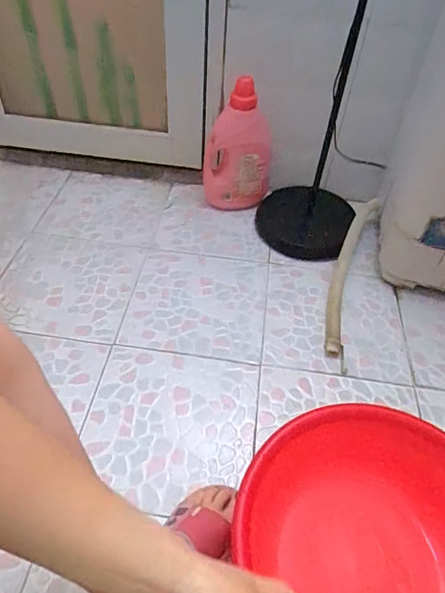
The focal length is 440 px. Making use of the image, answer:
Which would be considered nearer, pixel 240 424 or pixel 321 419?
pixel 321 419

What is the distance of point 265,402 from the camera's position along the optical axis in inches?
31.66

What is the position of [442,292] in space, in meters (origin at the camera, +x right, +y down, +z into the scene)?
(0.482, -0.009, 0.966)

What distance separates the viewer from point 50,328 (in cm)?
88.1

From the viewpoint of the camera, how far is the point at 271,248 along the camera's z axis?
107.1cm

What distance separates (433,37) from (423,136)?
226 mm

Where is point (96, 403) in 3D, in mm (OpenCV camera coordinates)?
(-225, 190, 787)

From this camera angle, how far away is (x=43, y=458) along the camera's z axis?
303 mm

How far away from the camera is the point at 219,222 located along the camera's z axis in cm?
112.0

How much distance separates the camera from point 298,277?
3.333ft

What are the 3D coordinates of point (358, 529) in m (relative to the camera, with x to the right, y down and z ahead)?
(0.189, 0.324, 0.612)

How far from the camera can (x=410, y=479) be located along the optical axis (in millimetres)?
614

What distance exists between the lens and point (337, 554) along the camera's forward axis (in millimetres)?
602

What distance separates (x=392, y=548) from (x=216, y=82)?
106.2cm

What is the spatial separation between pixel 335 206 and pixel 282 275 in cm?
24.8

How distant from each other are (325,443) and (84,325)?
0.530 metres

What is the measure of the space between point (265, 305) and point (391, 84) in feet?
1.781

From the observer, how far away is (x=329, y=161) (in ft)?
3.566

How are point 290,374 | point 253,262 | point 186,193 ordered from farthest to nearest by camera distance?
point 186,193 → point 253,262 → point 290,374

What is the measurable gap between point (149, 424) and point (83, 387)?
14.4 cm

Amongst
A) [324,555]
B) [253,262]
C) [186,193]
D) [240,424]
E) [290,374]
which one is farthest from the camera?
[186,193]

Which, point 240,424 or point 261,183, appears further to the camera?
point 261,183

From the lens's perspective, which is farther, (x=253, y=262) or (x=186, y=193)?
(x=186, y=193)
